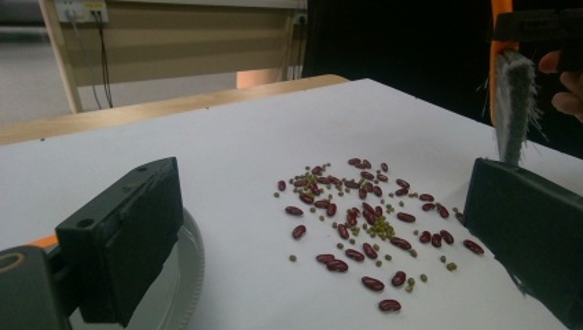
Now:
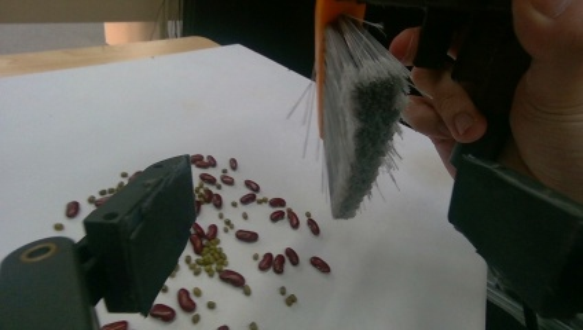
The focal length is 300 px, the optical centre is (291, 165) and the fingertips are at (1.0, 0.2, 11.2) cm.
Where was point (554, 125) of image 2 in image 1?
out of view
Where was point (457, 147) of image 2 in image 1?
out of view
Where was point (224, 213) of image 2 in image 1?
[385, 200]
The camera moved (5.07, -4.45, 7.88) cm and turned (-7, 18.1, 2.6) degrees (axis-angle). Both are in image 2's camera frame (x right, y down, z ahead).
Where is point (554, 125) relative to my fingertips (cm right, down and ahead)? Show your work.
Match in image 1: out of view, so can't triangulate
Depth by eye ~ 13.1 cm
Right of the camera ~ 11.7 cm
Down from the camera ~ -1.7 cm
From the fingertips = (right, down, depth) - fingertips = (11.7, -1.7, 13.1) - (1.0, 0.2, 11.2) = (10.7, -1.9, 1.9) cm
Between the fingers? no
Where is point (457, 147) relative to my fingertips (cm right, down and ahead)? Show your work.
Match in image 1: out of view, so can't triangulate
Depth by eye ~ 17.4 cm
Right of the camera = (x - centre x) * depth / focal length = (457 - 291) * 17.4 / 300 = 9.6 cm
Down from the camera = (y - centre y) * depth / focal length = (147 - 165) * 17.4 / 300 = -1.0 cm
From the fingertips = (right, down, depth) - fingertips = (9.6, -1.0, 17.4) - (1.0, 0.2, 11.2) = (8.6, -1.2, 6.2) cm
Between the fingers? no
